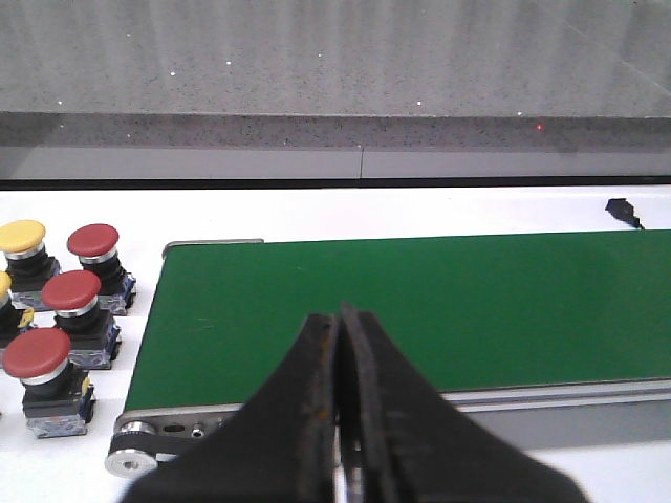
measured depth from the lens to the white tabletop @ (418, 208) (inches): 23.2
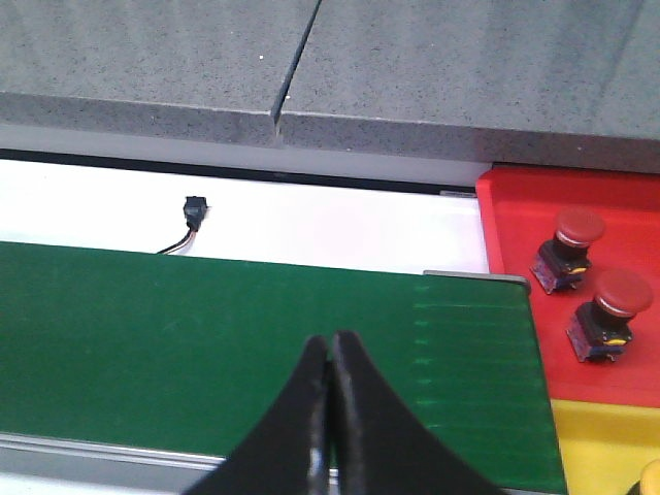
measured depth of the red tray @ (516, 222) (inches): 20.5
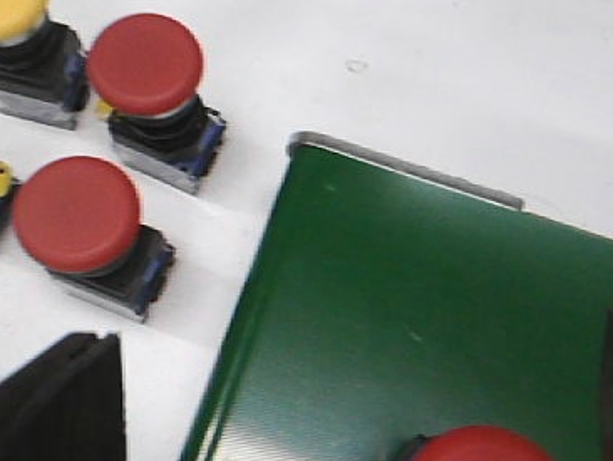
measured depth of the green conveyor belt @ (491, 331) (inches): 10.0
